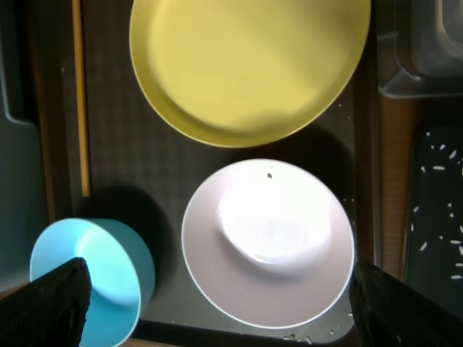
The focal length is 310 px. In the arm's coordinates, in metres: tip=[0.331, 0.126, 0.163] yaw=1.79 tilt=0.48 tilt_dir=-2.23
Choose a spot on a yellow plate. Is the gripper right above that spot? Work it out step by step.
Yellow plate: at (245, 63)
Going straight down, the gripper lands at: (282, 203)
Error right in the picture ≈ -0.031 m
Error up in the picture ≈ 0.113 m
Picture right, in the arm's axes = (cos(yaw), sin(yaw)) = (cos(1.79), sin(1.79)) = (-0.217, 0.976)
Picture up, in the arm's axes = (-sin(yaw), cos(yaw)) = (-0.976, -0.217)
Move = error right * picture right + error up * picture up = -0.031 * (-0.217, 0.976) + 0.113 * (-0.976, -0.217) = (-0.104, -0.055) m
Goal = tip + move = (0.331, 0.126) + (-0.104, -0.055) = (0.227, 0.071) m
Length of the move = sqrt((-0.104)^2 + (-0.055)^2) = 0.118 m
Lined up (within 0.02 m)? 0.118 >= 0.02, so no
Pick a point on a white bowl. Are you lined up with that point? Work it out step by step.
White bowl: at (273, 280)
Going straight down, the gripper lands at: (282, 203)
Error right in the picture ≈ -0.006 m
Error up in the picture ≈ -0.064 m
Picture right, in the arm's axes = (cos(yaw), sin(yaw)) = (cos(1.79), sin(1.79)) = (-0.217, 0.976)
Picture up, in the arm's axes = (-sin(yaw), cos(yaw)) = (-0.976, -0.217)
Move = error right * picture right + error up * picture up = -0.006 * (-0.217, 0.976) + (-0.064) * (-0.976, -0.217) = (0.064, 0.008) m
Goal = tip + move = (0.331, 0.126) + (0.064, 0.008) = (0.395, 0.134) m
Length of the move = sqrt(0.064^2 + 0.008^2) = 0.064 m
Lined up (within 0.02 m)? 0.064 >= 0.02, so no
